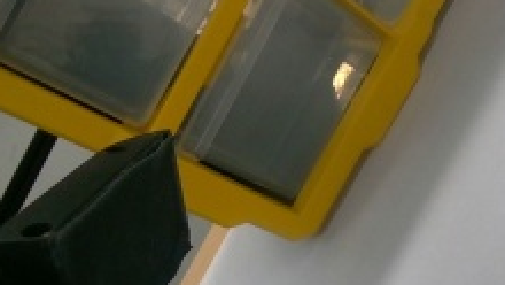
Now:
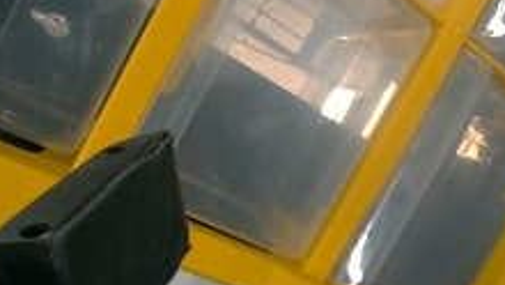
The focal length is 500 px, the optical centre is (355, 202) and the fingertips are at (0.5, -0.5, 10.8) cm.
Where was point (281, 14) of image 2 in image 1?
out of view
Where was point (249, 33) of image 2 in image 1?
out of view
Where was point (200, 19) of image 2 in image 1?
out of view
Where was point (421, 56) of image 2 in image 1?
out of view
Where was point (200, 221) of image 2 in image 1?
[42, 83]
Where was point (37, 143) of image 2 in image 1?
out of view
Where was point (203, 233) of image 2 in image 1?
[47, 92]
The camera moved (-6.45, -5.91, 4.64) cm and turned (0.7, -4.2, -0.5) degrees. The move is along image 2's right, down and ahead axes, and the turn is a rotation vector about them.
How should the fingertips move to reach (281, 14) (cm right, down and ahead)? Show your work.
Match in image 1: out of view, so can't triangulate
Depth ≈ 18.1 cm
Right of the camera = (x - centre x) * depth / focal length = (281 - 355) * 18.1 / 500 = -2.7 cm
Down from the camera = (y - centre y) * depth / focal length = (14 - 202) * 18.1 / 500 = -6.8 cm
Offset = (right, down, depth) - fingertips = (-2.7, -6.8, 18.1) - (0.5, -0.5, 10.8) = (-3.2, -6.3, 7.3) cm
Would closing now pinch that exact spot? no
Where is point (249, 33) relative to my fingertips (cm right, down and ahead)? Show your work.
Match in image 1: out of view, so can't triangulate
Depth ≈ 17.7 cm
Right of the camera = (x - centre x) * depth / focal length = (249 - 355) * 17.7 / 500 = -3.8 cm
Down from the camera = (y - centre y) * depth / focal length = (33 - 202) * 17.7 / 500 = -6.0 cm
Offset = (right, down, depth) - fingertips = (-3.8, -6.0, 17.7) - (0.5, -0.5, 10.8) = (-4.3, -5.5, 6.9) cm
Would closing now pinch that exact spot? no
